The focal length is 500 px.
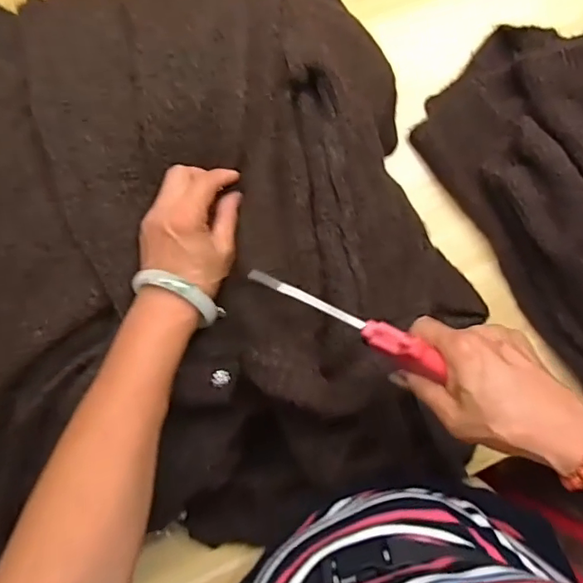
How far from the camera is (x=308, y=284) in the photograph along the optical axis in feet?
1.48

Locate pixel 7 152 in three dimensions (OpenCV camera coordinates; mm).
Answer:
(-243, -123, 431)

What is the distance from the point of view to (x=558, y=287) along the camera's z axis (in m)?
0.54

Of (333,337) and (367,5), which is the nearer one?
(333,337)

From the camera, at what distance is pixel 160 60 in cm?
41.2

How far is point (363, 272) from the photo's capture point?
0.46 m

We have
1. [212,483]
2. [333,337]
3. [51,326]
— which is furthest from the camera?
[212,483]

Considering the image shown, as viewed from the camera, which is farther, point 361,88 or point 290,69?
point 361,88

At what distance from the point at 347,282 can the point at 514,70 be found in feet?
1.20

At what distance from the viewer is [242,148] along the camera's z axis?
43.3 centimetres

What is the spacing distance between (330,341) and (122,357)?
0.17 m

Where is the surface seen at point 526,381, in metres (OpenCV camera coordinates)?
(0.159, 0.057, 0.346)

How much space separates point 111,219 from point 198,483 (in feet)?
0.84

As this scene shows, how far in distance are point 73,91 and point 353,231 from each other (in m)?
0.27

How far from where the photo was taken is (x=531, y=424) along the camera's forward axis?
0.33m

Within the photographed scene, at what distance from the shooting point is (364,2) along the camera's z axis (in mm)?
620

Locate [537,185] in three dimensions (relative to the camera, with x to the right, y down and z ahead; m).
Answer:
(0.283, -0.123, 0.543)

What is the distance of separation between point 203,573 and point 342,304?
1.152 feet

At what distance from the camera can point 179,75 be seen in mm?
412

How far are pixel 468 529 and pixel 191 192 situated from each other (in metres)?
0.32

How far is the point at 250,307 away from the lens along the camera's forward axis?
17.02 inches

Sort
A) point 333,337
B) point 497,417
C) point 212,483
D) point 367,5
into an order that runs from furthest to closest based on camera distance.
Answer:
point 367,5, point 212,483, point 333,337, point 497,417
